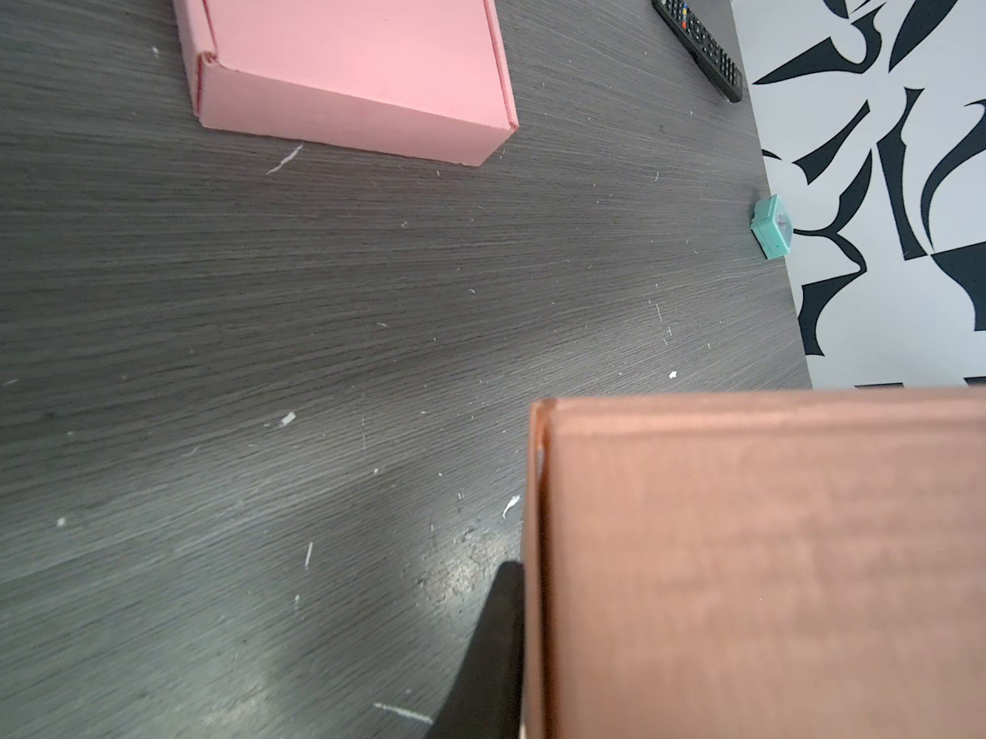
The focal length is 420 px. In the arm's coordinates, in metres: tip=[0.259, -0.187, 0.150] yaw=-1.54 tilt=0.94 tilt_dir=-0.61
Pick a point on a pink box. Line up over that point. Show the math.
Pink box: at (381, 74)
Going straight down, the gripper lands at: (344, 523)
Error right in the image ≈ -0.017 m, ignoring height (the point only appears right of the landing spot because of the viewpoint)
Error up in the image ≈ 0.193 m
Image right, in the arm's axes = (cos(yaw), sin(yaw)) = (cos(-1.54), sin(-1.54)) = (0.031, -1.000)
Image up, in the arm's axes = (-sin(yaw), cos(yaw)) = (1.000, 0.031)
Move = error right * image right + error up * image up = -0.017 * (0.031, -1.000) + 0.193 * (1.000, 0.031) = (0.192, 0.023) m
New position = tip + move = (0.259, -0.187) + (0.192, 0.023) = (0.451, -0.164) m
Distance to move = sqrt(0.192^2 + 0.023^2) = 0.193 m
Lined up to begin with (within 0.02 m)? 0.193 >= 0.02, so no
